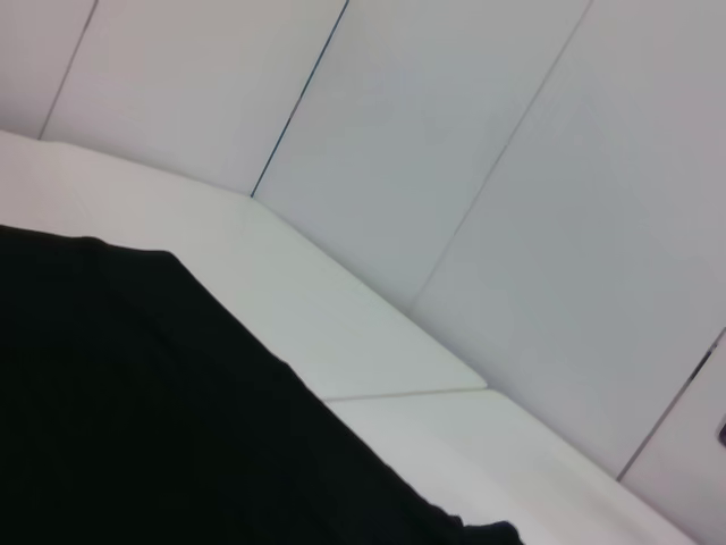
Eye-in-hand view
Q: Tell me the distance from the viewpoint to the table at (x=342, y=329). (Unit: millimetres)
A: About 867 millimetres
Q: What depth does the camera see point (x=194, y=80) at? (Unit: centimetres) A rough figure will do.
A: About 107 centimetres
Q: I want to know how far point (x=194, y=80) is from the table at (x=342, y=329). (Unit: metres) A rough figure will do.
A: About 0.48 metres
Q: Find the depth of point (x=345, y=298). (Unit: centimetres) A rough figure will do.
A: About 99 centimetres
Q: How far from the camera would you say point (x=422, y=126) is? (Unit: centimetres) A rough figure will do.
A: About 108 centimetres
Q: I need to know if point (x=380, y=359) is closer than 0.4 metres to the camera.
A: No
